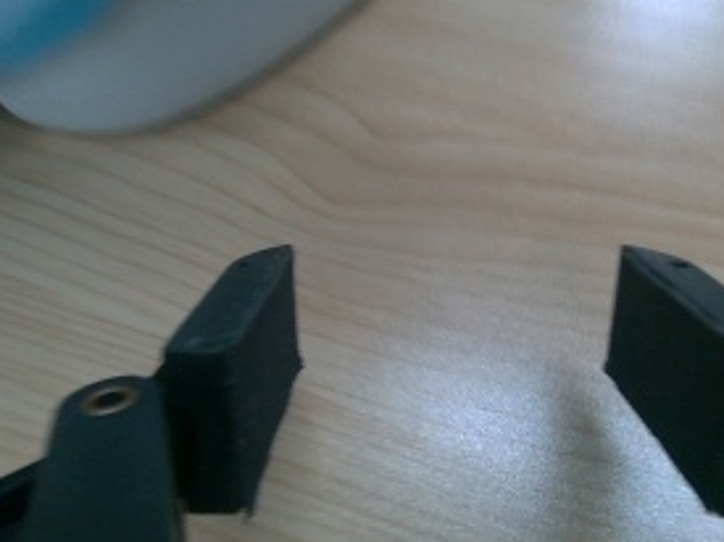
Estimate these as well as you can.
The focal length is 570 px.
Please determine how far apart pixel (261, 369) and pixel (198, 493) are. I need it in cm. Just the number.
1.7

Say the depth of pixel (75, 48). I need it in cm. Just the number.
13.4

How much distance separates the camera from pixel (283, 314)? I need it in cm. Just the number.
9.1

For this image, determine the depth of pixel (198, 493). I need it in cm. Just the number.
7.2

Is distance camera to pixel (22, 459) smaller than 21cm? Write 1 for yes and 0 for no.
1

please estimate depth for pixel (419, 269)
I need it in cm. Just the number.
13.5

How far is pixel (290, 445) from me, looking through this camera? I need it in cm. Just the number.
11.7

